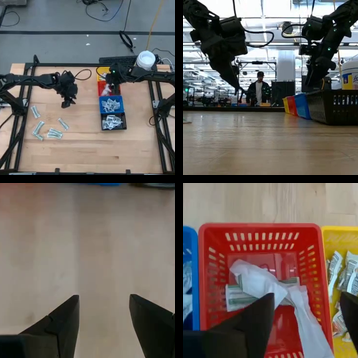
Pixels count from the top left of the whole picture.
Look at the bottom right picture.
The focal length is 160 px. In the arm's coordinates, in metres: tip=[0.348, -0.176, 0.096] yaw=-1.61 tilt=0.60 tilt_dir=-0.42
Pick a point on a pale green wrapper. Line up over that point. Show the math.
Pale green wrapper: at (239, 300)
Where the gripper would land: (285, 300)
Error right in the picture ≈ -0.050 m
Error up in the picture ≈ 0.000 m
Picture right, in the arm's axes = (cos(yaw), sin(yaw)) = (cos(-1.61), sin(-1.61)) = (-0.039, -0.999)
Picture up, in the arm's axes = (-sin(yaw), cos(yaw)) = (0.999, -0.039)
Move = error right × picture right + error up × picture up = -0.050 × (-0.039, -0.999) + 0.000 × (0.999, -0.039) = (0.002, 0.050) m
New position = tip + move = (0.348, -0.176) + (0.002, 0.050) = (0.350, -0.126) m
Length of the move = √(0.002² + 0.050²) = 0.050 m
Lined up before the move (within 0.02 m)? 0.050 ≥ 0.02, so no
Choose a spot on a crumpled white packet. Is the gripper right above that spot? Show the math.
Crumpled white packet: at (262, 281)
Where the gripper would land: (285, 300)
Error right in the picture ≈ -0.025 m
Error up in the picture ≈ 0.020 m
Picture right, in the arm's axes = (cos(yaw), sin(yaw)) = (cos(-1.61), sin(-1.61)) = (-0.039, -0.999)
Picture up, in the arm's axes = (-sin(yaw), cos(yaw)) = (0.999, -0.039)
Move = error right × picture right + error up × picture up = -0.025 × (-0.039, -0.999) + 0.020 × (0.999, -0.039) = (0.021, 0.024) m
New position = tip + move = (0.348, -0.176) + (0.021, 0.024) = (0.369, -0.152) m
Length of the move = √(0.021² + 0.024²) = 0.032 m
Lined up (within 0.02 m)? 0.032 ≥ 0.02, so no
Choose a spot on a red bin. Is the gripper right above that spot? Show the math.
Red bin: at (213, 256)
Where the gripper would land: (285, 300)
Error right in the picture ≈ -0.075 m
Error up in the picture ≈ 0.042 m
Picture right, in the arm's axes = (cos(yaw), sin(yaw)) = (cos(-1.61), sin(-1.61)) = (-0.039, -0.999)
Picture up, in the arm's axes = (-sin(yaw), cos(yaw)) = (0.999, -0.039)
Move = error right × picture right + error up × picture up = -0.075 × (-0.039, -0.999) + 0.042 × (0.999, -0.039) = (0.045, 0.073) m
New position = tip + move = (0.348, -0.176) + (0.045, 0.073) = (0.393, -0.103) m
Length of the move = √(0.045² + 0.073²) = 0.086 m
Lined up (within 0.02 m)? 0.086 ≥ 0.02, so no
